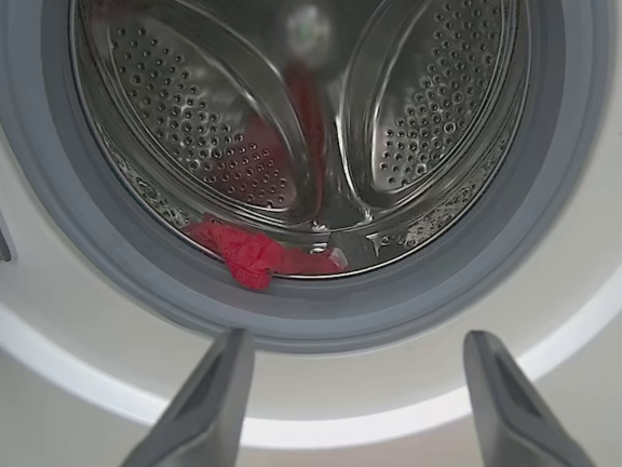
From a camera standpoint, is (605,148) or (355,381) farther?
(355,381)

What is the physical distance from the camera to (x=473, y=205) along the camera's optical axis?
0.336m

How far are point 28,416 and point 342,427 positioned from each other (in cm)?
20.3

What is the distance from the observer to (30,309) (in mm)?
327

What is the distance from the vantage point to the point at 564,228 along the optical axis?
30.6 cm

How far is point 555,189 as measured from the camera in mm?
291

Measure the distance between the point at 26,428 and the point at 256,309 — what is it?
0.166 metres

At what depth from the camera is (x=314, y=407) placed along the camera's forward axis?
0.368 m

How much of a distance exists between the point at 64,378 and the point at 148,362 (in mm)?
49

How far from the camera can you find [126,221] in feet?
1.068

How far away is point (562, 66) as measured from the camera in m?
0.263

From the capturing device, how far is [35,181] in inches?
11.44

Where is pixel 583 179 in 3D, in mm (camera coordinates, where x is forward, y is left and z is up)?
(292, -158, 31)

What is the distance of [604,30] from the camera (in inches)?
9.93

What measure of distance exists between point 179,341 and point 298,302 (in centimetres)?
8.0

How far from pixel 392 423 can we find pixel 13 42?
12.37 inches

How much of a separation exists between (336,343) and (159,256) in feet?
0.405

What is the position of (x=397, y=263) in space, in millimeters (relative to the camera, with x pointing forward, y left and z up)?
(365, -61, -22)

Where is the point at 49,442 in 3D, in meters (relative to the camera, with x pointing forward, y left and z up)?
(0.355, 0.171, -0.138)
